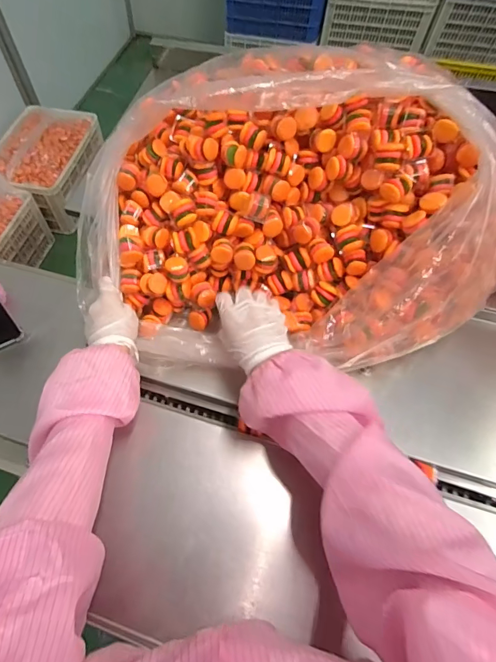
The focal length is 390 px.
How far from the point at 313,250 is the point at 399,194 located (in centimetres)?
12.5

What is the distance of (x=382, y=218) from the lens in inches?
21.10

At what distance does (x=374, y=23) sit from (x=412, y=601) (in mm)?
2204

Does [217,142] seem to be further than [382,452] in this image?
Yes

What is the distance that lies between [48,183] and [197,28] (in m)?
1.485

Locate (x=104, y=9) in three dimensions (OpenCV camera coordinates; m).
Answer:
(-0.766, -1.704, 1.844)

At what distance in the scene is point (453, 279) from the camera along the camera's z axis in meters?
0.485

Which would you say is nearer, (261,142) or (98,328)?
(98,328)

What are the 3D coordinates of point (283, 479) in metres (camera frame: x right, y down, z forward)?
(0.038, 0.177, 0.494)

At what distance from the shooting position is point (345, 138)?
518 mm

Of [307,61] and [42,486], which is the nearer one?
[42,486]

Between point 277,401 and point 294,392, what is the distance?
2.0 centimetres

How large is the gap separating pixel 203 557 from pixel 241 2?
7.415 ft

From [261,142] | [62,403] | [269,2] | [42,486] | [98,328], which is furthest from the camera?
[269,2]

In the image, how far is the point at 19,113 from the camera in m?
1.551

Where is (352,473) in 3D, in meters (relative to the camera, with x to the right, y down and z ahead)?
(0.087, 0.123, 0.364)

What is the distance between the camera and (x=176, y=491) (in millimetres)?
477

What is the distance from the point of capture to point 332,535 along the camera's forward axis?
0.370m

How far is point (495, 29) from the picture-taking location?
5.520 ft

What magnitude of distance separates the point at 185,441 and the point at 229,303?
0.186 metres

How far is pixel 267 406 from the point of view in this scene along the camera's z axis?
1.336ft

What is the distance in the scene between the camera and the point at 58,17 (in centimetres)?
162.6

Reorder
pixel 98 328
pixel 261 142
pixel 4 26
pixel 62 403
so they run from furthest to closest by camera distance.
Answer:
pixel 4 26 > pixel 261 142 > pixel 98 328 > pixel 62 403
